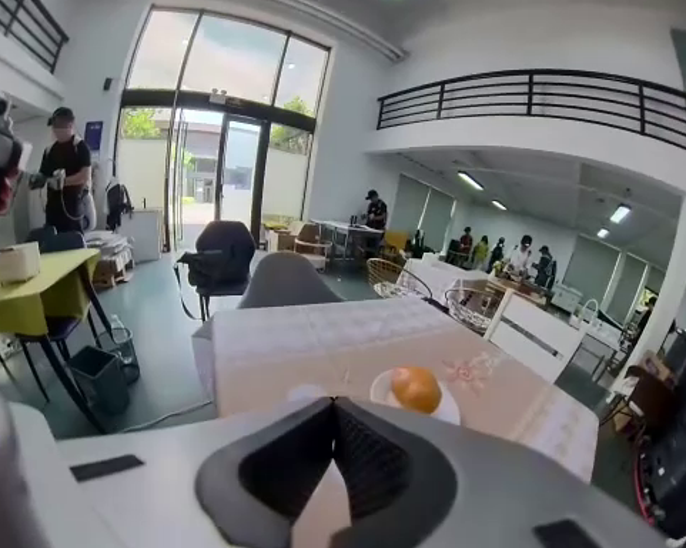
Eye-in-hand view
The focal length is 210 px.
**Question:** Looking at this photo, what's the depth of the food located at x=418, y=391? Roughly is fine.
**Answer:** Roughly 0.3 m.

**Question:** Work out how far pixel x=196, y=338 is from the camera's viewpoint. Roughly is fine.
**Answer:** Roughly 0.4 m.

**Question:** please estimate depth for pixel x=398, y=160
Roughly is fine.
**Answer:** Roughly 4.8 m.

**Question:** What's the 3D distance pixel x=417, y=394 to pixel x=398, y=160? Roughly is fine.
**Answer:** Roughly 5.5 m.

